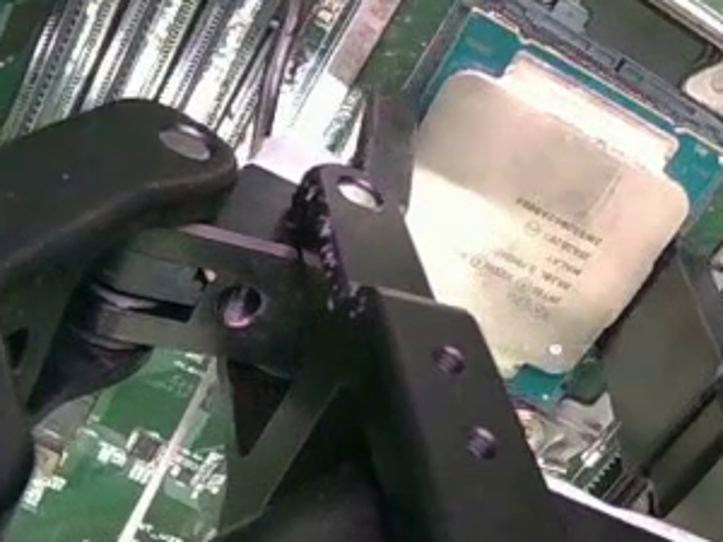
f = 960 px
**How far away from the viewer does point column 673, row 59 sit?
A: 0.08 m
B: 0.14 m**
B

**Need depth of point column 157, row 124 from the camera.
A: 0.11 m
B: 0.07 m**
A

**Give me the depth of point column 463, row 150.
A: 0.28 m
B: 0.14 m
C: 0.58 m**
B

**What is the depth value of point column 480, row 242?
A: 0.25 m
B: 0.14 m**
B

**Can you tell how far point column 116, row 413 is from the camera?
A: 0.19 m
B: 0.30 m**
A

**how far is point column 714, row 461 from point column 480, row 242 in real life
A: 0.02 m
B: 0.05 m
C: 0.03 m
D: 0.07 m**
B

